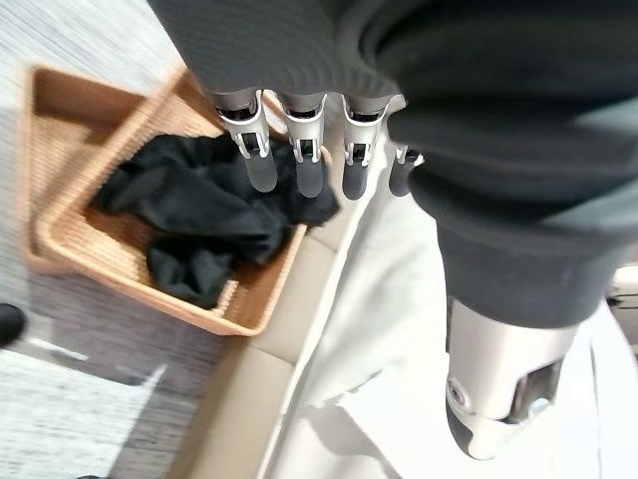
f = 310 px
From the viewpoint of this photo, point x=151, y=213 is 43 cm away.
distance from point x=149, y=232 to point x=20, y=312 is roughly 22 cm
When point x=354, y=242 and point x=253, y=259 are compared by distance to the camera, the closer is point x=253, y=259.
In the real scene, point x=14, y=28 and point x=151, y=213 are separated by 42 cm, point to point.
